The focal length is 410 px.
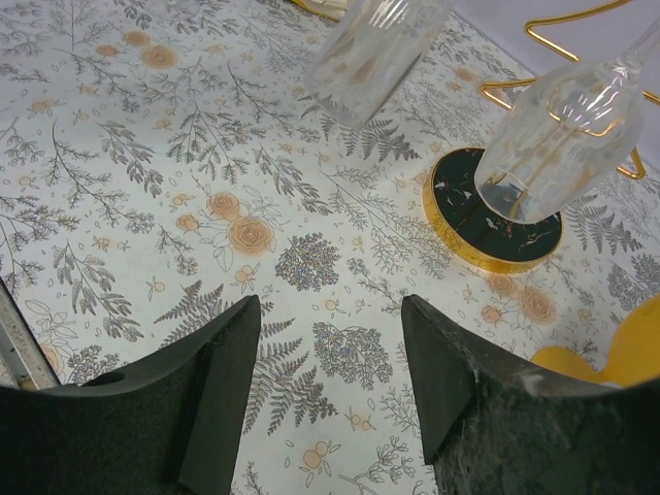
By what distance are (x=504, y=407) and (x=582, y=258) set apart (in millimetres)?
456

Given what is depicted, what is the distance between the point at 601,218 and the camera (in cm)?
48.4

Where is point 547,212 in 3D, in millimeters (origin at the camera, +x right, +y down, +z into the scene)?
(136, -25, 255)

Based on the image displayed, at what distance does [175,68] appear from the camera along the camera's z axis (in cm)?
46.0

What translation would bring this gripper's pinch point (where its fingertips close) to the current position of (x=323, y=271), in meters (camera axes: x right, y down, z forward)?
(-0.009, -0.001, 0.220)

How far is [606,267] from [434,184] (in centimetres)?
21.8

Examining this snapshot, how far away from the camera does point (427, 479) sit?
30.0cm

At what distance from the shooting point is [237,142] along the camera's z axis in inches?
16.69

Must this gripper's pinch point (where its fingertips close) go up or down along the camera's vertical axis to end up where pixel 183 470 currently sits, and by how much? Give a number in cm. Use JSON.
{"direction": "down", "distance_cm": 2.2}

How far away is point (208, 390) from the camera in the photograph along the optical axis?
89mm

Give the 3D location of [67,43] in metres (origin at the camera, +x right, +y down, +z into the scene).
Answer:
(-0.297, -0.233, 0.445)

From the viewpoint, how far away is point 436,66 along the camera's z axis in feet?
1.874

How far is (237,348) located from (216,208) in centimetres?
28.4

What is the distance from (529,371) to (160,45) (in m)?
0.538

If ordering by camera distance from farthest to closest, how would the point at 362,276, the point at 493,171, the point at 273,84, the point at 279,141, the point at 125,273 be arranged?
the point at 273,84 → the point at 279,141 → the point at 362,276 → the point at 125,273 → the point at 493,171

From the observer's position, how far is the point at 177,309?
0.324 metres

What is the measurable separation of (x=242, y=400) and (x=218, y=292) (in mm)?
226

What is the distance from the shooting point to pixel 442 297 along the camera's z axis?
38.2 cm

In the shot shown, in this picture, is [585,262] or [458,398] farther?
[585,262]

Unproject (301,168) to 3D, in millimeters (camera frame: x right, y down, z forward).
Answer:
(-34, -88, 425)

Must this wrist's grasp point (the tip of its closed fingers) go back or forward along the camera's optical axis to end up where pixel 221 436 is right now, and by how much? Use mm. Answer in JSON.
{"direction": "back", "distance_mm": 50}

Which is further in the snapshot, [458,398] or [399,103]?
[399,103]

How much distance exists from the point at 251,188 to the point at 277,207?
1.35 inches

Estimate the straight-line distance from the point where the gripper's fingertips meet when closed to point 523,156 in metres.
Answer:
0.158

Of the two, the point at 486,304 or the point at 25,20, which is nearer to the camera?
the point at 486,304

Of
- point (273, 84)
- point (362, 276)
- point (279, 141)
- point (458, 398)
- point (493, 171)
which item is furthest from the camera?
point (273, 84)

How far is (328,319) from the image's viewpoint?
0.347 meters
